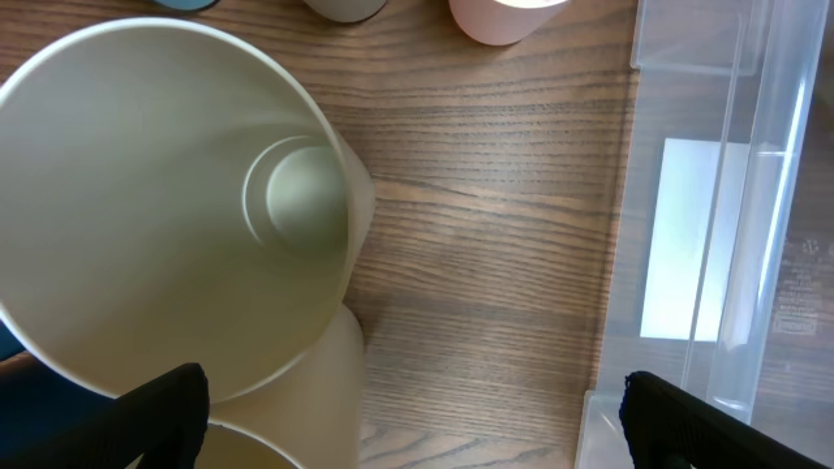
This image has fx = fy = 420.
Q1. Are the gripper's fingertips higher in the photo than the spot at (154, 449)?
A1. Yes.

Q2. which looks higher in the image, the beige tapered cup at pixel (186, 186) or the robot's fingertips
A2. The beige tapered cup at pixel (186, 186).

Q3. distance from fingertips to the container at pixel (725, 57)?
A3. About 27.4 cm.

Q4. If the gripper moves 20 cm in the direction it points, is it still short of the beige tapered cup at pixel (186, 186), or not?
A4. No.

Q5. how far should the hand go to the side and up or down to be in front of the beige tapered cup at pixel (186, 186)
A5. Left: 10.0 cm; up: 1.1 cm.

